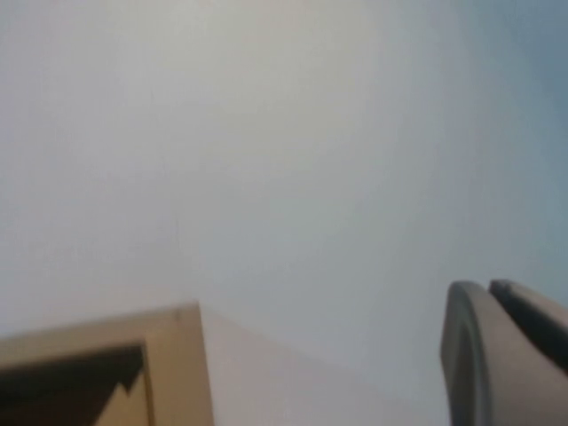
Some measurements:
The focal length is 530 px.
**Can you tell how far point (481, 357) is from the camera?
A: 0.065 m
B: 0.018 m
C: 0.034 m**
A

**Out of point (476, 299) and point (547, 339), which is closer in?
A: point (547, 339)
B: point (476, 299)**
A

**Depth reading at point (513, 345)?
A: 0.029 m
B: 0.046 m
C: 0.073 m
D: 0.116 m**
C

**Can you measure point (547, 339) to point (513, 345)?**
0.007 m.

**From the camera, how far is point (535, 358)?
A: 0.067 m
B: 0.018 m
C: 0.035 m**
A

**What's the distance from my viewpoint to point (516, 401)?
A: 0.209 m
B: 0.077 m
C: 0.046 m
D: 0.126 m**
C

